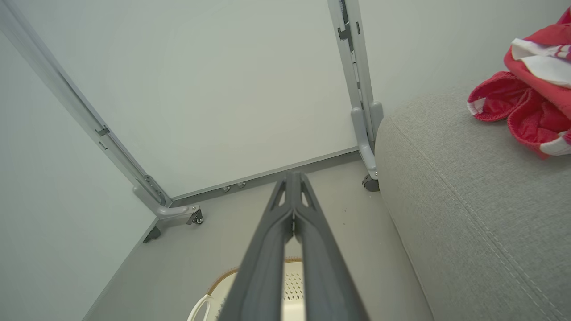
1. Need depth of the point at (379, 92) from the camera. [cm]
About 74.0 cm.
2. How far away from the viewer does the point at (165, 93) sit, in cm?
The depth is 79.5 cm.
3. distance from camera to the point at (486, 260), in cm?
It's about 20.3 cm away.
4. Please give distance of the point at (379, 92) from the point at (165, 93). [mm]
Looks like 764 mm.
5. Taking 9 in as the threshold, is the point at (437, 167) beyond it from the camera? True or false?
true
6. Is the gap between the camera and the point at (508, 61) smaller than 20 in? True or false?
true
